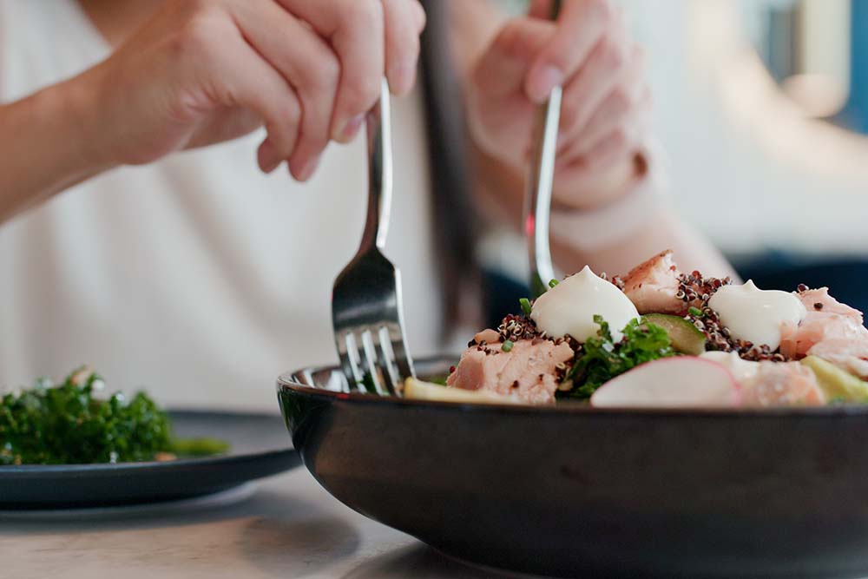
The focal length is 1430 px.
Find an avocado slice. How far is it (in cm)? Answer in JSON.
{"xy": [450, 393], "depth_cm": 45.3}
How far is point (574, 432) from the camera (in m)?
0.393
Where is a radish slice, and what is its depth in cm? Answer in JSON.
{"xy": [671, 385], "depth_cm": 42.9}
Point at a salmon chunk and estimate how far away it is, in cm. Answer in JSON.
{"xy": [513, 369], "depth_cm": 47.4}
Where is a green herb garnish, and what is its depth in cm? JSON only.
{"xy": [615, 355], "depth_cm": 46.1}
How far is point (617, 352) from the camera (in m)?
0.462
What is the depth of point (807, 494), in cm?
39.1
